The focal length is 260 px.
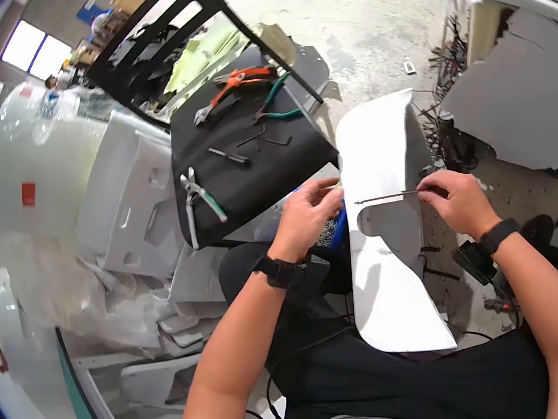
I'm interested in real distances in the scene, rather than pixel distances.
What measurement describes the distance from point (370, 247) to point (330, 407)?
0.28 meters

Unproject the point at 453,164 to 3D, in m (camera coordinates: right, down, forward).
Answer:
(0.555, -0.149, 0.684)

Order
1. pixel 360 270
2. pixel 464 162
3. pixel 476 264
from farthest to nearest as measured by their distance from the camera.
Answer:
pixel 464 162 → pixel 360 270 → pixel 476 264

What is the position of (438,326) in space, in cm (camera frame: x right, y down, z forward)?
(23.7, 18.7, 31.3)

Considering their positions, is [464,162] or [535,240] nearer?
[535,240]

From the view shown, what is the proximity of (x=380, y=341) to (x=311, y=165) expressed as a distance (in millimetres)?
333

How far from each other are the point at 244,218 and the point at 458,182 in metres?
0.39

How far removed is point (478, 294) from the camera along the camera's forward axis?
576 mm

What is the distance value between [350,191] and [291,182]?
0.11 metres

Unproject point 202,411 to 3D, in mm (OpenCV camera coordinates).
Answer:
(-116, 250, 243)

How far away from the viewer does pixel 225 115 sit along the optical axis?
0.59m

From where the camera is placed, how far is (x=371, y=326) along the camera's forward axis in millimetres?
373

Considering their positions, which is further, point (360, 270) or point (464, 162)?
point (464, 162)

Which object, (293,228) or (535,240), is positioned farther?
(535,240)

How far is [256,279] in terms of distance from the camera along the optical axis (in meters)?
0.32

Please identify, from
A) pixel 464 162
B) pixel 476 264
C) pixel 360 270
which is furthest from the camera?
pixel 464 162

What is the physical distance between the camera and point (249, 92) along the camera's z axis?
0.55 meters

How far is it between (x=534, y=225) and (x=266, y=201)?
0.75 metres

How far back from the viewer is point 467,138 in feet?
2.10

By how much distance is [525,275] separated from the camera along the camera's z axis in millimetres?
181

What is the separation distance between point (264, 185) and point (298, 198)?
0.15 m

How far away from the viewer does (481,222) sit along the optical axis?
25.0 cm

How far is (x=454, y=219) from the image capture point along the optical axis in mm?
277
